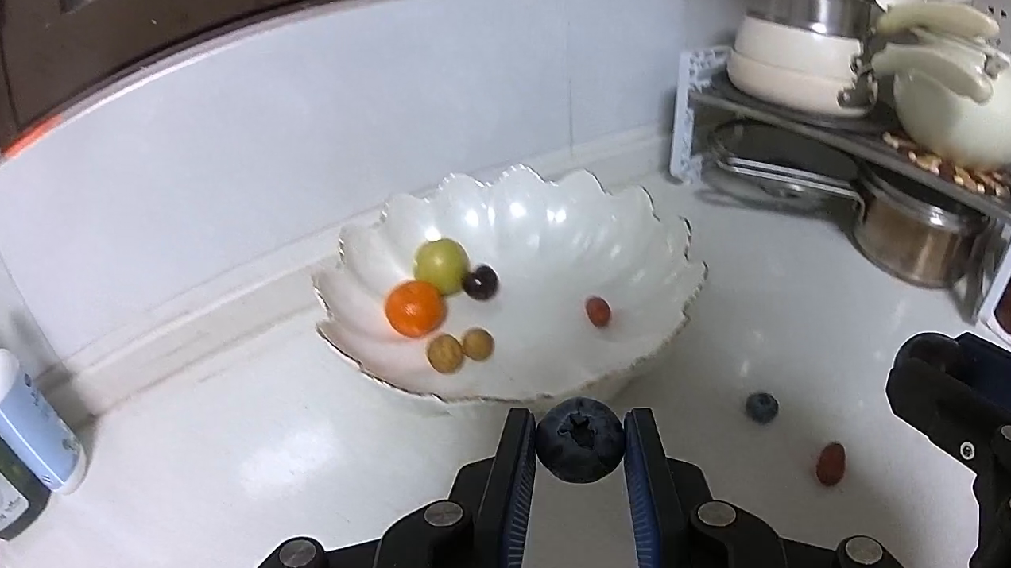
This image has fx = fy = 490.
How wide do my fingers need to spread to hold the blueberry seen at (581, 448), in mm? 22 mm
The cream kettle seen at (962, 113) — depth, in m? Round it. 0.32 m
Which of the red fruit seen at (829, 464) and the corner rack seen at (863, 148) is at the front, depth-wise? the red fruit
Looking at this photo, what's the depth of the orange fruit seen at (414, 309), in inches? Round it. 14 in
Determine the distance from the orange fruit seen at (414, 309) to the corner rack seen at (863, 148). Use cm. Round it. 42 cm
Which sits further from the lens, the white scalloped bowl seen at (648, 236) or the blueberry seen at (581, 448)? the white scalloped bowl
